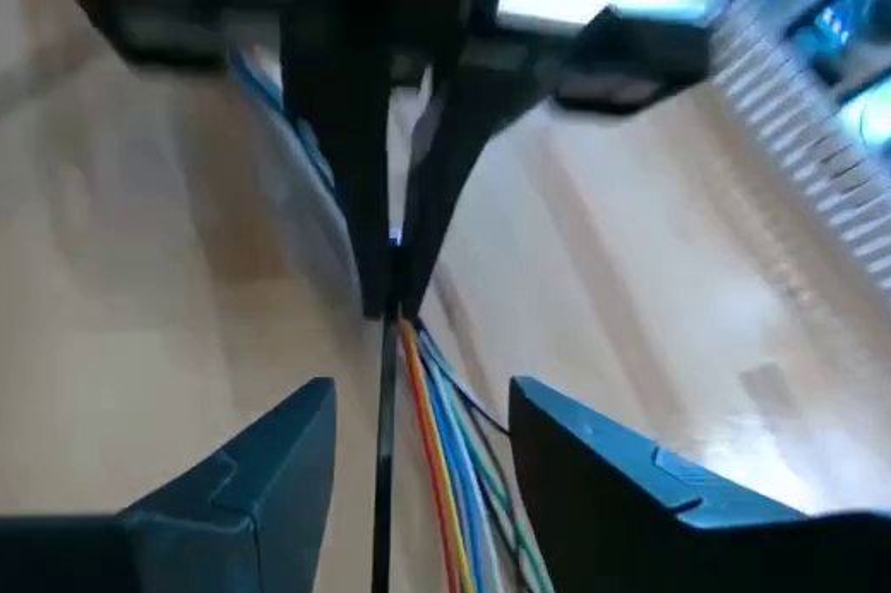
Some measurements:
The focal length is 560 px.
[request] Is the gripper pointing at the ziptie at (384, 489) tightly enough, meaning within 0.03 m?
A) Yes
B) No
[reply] B
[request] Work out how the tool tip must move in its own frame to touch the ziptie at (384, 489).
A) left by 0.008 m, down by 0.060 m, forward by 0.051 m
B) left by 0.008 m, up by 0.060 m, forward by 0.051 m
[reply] A
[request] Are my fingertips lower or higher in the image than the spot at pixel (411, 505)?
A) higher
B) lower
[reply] A
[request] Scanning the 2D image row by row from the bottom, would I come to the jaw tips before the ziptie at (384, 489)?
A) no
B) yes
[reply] A
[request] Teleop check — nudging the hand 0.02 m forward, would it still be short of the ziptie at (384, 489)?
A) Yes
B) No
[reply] A
